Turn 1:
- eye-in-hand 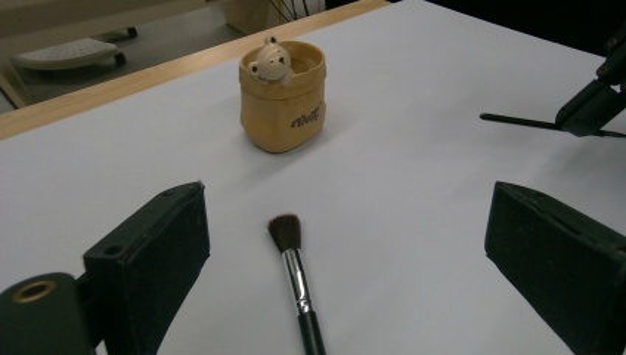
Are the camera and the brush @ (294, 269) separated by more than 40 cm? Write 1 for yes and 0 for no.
0
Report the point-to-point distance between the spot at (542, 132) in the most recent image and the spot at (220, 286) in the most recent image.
35.1 cm.
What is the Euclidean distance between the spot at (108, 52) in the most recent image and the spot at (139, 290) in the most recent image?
194.1 cm.
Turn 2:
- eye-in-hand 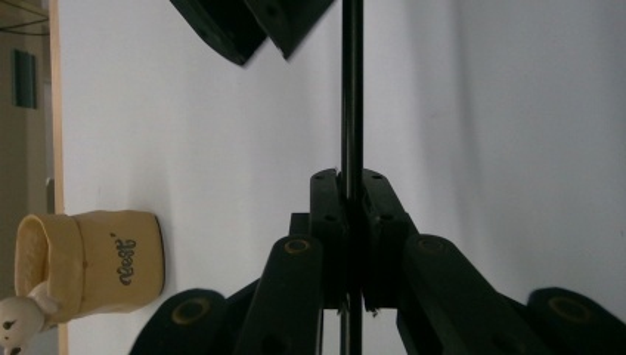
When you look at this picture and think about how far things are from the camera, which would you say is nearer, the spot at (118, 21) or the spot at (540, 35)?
The spot at (540, 35).
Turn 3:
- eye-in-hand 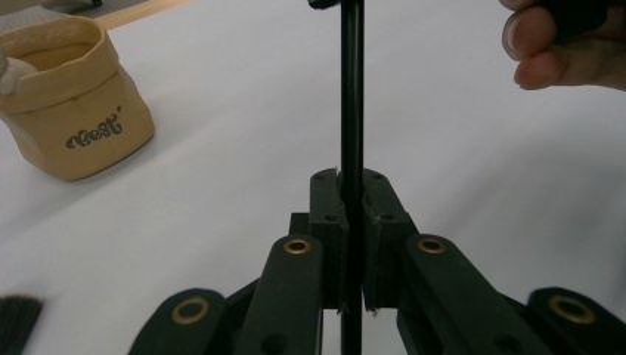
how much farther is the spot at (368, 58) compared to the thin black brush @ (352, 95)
22.9 cm.
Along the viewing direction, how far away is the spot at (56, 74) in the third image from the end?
162.4 cm.
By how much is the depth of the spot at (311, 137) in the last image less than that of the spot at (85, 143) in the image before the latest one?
10.6 cm.
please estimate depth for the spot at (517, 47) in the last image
13.8 cm.
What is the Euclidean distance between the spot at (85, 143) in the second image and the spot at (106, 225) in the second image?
16.8 cm.
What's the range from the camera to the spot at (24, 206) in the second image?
116.4 cm.
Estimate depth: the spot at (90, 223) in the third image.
20.2 cm.
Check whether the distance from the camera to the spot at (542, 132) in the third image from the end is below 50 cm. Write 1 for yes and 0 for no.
1
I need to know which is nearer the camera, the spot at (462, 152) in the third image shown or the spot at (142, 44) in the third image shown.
The spot at (462, 152) in the third image shown.
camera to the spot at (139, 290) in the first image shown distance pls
6.3 cm.
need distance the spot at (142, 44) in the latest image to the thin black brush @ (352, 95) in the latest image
34.2 cm.
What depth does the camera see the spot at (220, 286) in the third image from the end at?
21.8 cm.
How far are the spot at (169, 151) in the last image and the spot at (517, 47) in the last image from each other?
22.4 cm.
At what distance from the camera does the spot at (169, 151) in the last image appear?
23.8 cm.
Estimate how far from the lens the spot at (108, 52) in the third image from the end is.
159.7 cm.
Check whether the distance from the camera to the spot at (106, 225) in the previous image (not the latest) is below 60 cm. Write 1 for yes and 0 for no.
1
